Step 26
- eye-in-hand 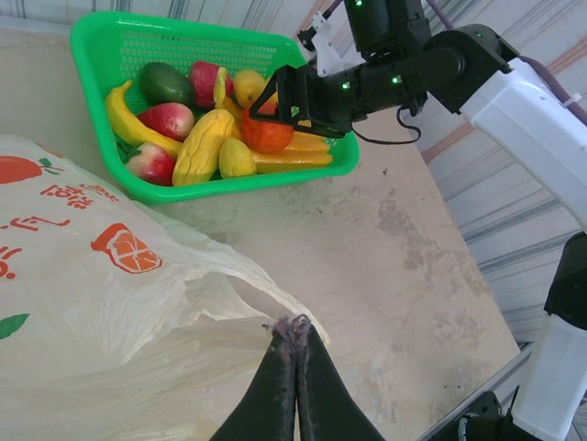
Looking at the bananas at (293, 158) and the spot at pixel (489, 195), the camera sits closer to the bananas at (293, 158).
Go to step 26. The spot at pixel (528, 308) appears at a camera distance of 754 millimetres.
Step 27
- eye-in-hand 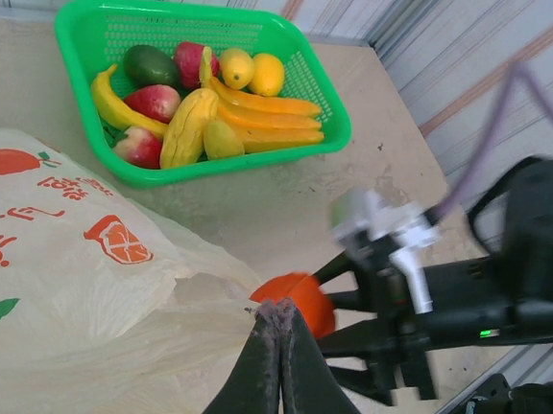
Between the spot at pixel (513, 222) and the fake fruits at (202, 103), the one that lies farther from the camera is the fake fruits at (202, 103).
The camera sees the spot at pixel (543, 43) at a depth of 670 millimetres.
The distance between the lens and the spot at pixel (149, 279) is 237 millimetres.
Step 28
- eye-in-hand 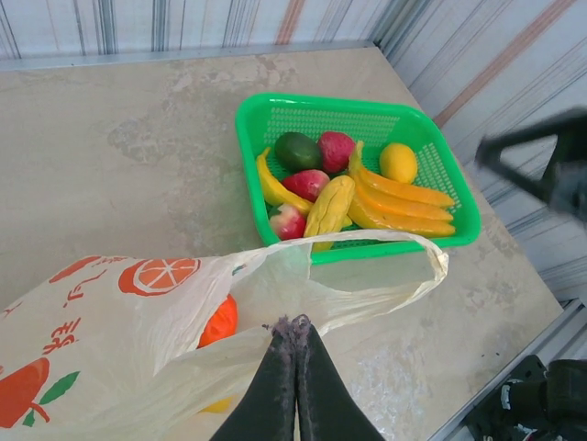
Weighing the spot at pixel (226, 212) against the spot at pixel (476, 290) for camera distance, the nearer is the spot at pixel (226, 212).
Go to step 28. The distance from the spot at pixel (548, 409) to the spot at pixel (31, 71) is 847 millimetres.
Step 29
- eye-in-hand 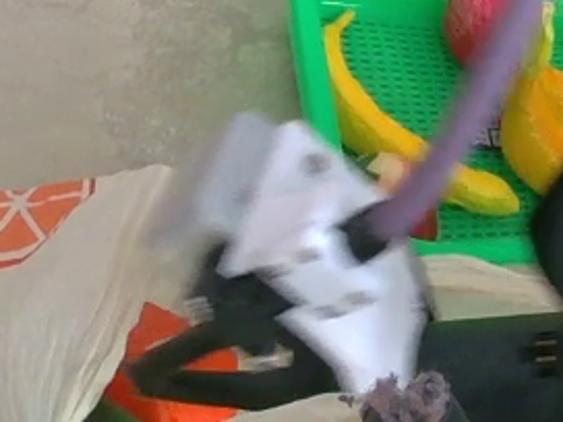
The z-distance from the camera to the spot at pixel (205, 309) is 174 millimetres.
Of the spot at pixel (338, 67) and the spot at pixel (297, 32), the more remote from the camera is the spot at pixel (338, 67).
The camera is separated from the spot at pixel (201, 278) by 176 millimetres.
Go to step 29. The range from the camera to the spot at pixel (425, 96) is 571 millimetres.
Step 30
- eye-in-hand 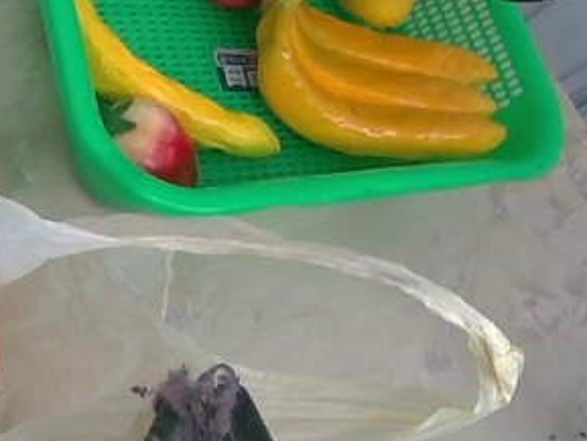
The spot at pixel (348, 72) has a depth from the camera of 552 millimetres.
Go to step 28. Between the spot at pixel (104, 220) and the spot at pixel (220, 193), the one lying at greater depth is the spot at pixel (220, 193).
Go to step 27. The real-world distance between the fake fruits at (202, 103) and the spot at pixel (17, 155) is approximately 219 millimetres.
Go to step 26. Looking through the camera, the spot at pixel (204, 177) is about 454 millimetres away.
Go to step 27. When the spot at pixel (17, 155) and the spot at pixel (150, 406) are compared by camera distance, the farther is the spot at pixel (150, 406).
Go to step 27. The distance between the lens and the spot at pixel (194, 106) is 458 millimetres.
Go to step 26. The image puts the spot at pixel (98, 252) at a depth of 224 millimetres.
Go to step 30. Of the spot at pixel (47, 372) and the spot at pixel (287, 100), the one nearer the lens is the spot at pixel (47, 372).
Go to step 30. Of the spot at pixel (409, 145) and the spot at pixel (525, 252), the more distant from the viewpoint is the spot at pixel (525, 252).
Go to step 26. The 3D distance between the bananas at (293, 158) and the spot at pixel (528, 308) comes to 614 millimetres.
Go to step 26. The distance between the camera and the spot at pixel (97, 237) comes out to 237 millimetres.
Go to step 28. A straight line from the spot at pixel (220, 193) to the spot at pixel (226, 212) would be 33 millimetres long.
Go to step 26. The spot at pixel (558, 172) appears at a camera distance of 316 millimetres.
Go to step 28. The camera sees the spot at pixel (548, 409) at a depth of 455 millimetres.
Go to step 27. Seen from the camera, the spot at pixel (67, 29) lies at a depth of 419 millimetres.
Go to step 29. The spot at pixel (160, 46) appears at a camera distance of 523 millimetres.
